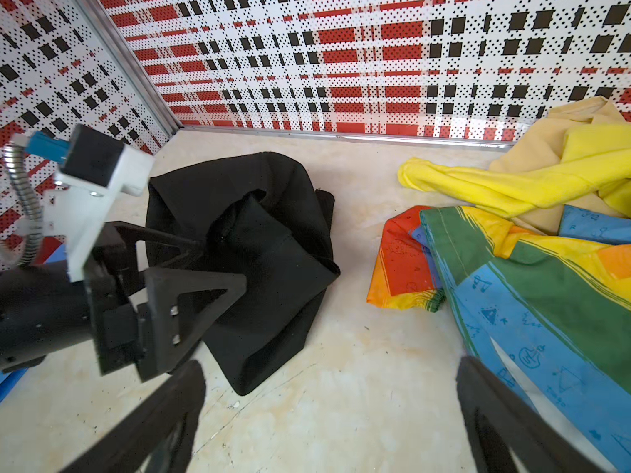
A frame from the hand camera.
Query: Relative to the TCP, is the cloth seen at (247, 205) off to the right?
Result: no
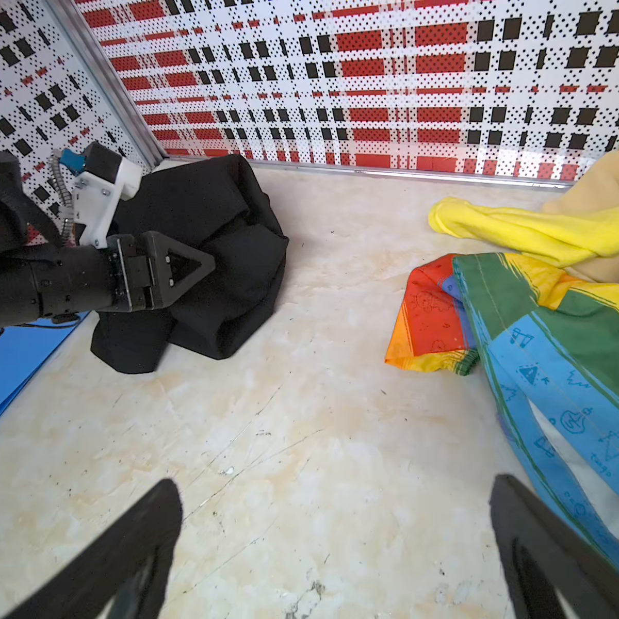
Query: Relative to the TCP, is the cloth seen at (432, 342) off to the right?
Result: yes
